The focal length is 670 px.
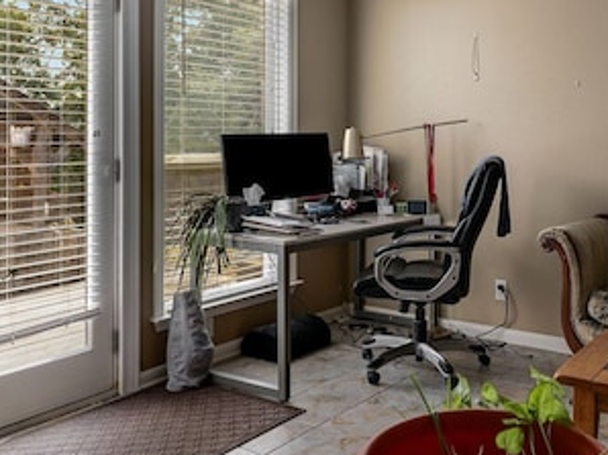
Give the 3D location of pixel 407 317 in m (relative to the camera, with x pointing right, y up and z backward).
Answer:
(0.62, -0.52, -4.04)

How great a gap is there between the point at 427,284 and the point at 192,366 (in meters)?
1.16

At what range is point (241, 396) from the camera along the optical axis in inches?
130

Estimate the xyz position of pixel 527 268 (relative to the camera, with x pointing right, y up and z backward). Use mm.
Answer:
(1298, -239, -3815)

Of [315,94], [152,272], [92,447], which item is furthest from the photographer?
[315,94]

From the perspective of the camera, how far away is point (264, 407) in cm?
317

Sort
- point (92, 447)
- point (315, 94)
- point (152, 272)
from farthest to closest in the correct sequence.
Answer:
point (315, 94) > point (152, 272) > point (92, 447)

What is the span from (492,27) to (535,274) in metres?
1.48

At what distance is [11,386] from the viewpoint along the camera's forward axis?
3.08m

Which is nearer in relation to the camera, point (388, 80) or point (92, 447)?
point (92, 447)

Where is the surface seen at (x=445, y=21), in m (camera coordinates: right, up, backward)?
(0.88, 1.29, -4.00)

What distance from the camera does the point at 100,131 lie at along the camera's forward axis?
3.22 metres

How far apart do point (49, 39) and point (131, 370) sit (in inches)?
60.7

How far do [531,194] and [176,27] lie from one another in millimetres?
2161

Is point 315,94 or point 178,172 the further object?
point 315,94

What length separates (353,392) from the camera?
3.27 meters

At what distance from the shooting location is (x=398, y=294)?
132 inches

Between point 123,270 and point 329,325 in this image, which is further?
point 329,325

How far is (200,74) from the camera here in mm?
3635

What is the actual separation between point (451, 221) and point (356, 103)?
3.50 feet

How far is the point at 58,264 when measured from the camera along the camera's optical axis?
10.4 ft

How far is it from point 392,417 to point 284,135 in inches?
62.5

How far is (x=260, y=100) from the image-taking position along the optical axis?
4010mm
